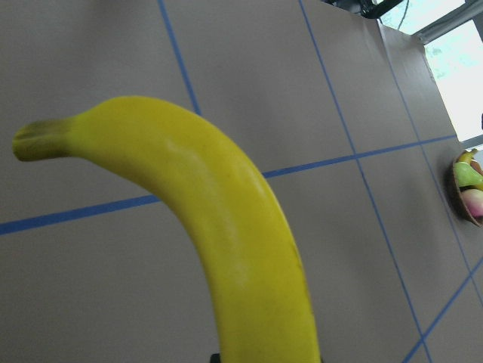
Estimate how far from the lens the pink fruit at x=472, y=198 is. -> Roughly 1.054 metres from the viewpoint.
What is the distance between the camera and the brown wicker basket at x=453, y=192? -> It's 1.076 metres away.
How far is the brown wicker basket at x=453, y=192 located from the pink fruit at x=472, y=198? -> Roughly 0.053 metres in a straight line.
